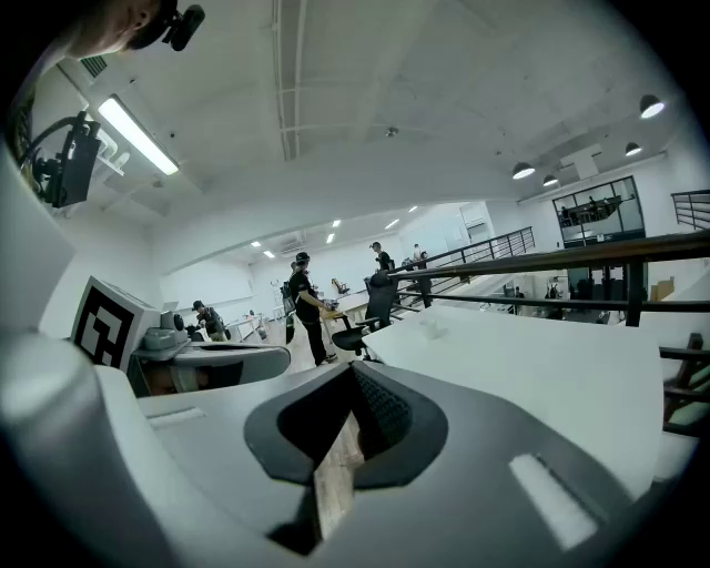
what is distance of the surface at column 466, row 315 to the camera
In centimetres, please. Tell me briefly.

82 centimetres or so.

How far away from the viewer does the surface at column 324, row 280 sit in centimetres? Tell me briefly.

601 centimetres from the camera.

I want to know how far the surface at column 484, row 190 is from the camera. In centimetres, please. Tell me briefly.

I'd say 368 centimetres.

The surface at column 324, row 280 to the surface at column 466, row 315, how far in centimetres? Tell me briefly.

They're about 548 centimetres apart.

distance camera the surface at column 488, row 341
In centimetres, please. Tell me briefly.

54 centimetres.

